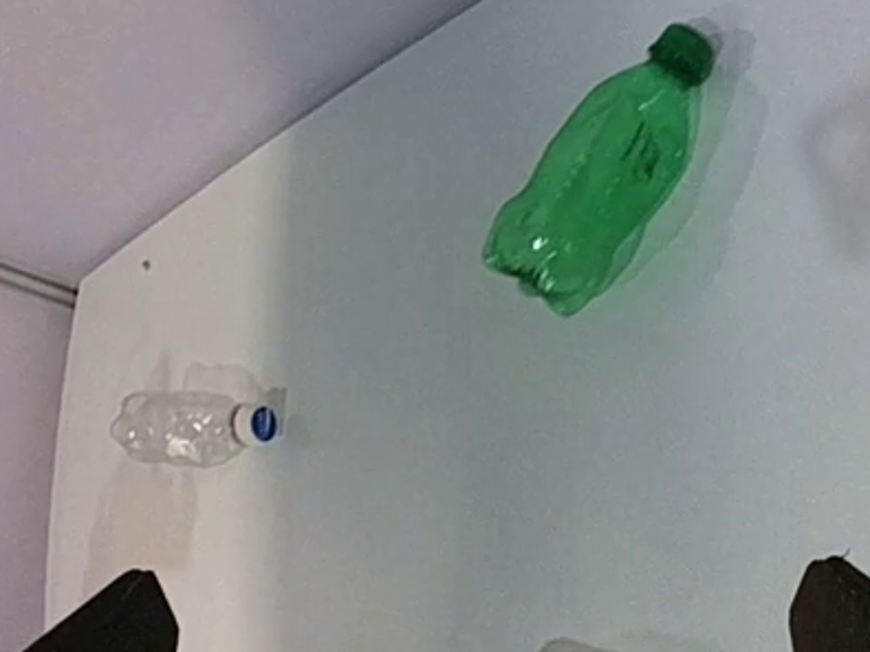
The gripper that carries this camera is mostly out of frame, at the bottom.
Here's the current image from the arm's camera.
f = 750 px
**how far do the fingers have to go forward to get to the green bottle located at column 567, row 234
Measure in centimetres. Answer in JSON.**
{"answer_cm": 24.9}

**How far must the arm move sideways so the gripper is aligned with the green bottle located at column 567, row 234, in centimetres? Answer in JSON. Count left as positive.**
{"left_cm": -4.2}

